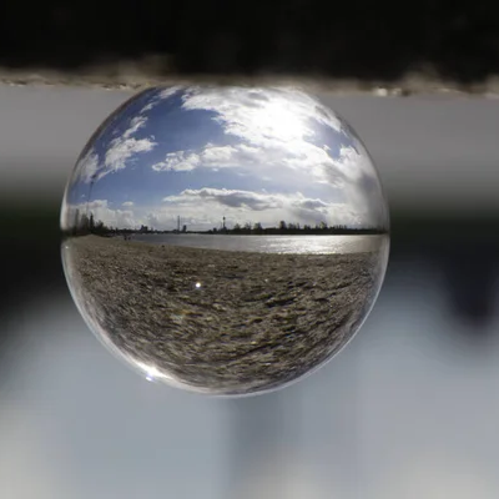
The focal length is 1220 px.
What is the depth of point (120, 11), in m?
0.234
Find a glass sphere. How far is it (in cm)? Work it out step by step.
Position in the image: (223, 236)
Edges: (61, 226), (388, 246)
Size in pixels = √((388 - 61)² + (246 - 226)²) = 328 px
Real size ≈ 8.0 cm
Distance = focal length × real size / size in pixels = 1220 × 8.0 / 328 = 29.8 cm
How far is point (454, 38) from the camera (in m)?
0.241
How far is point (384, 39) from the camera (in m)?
0.241
